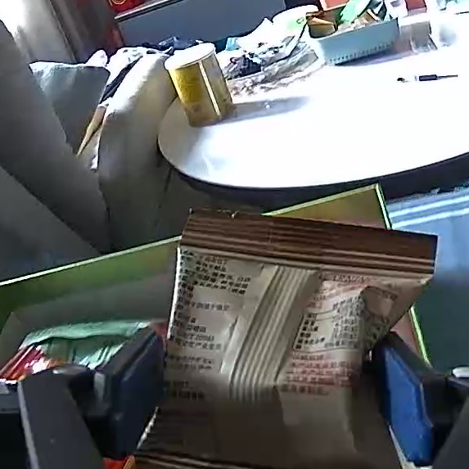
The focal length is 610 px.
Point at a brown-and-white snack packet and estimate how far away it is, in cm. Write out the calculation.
Position in the image: (281, 313)
Edge pixels: (272, 468), (309, 220)
Size in pixels = √((309 − 272)² + (468 − 220)²) = 251 px
True size ≈ 5.4 cm
Distance = focal length × true size / size in pixels = 610 × 5.4 / 251 = 13.1 cm
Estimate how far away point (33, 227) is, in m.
0.657
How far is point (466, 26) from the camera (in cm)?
100.1
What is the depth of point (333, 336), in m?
0.120
